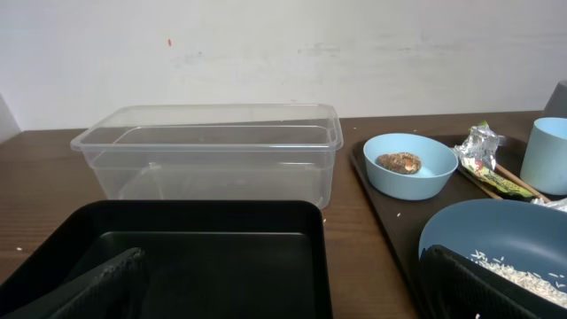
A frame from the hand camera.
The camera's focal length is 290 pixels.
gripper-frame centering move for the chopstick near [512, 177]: 31.9 centimeters to the right and 12.7 centimeters down
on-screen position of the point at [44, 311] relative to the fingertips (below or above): below
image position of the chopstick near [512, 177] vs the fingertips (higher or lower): higher
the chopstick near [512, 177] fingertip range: 44.2 centimeters
